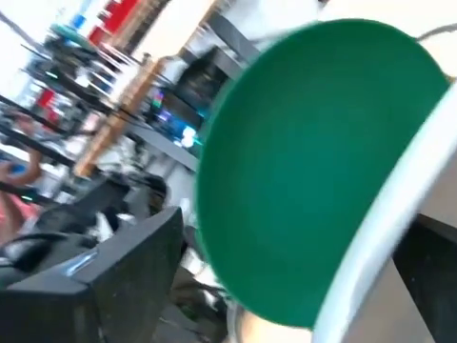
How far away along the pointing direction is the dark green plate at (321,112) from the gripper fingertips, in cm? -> 13 centimeters along the approach axis.
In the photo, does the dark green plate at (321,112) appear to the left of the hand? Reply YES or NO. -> NO
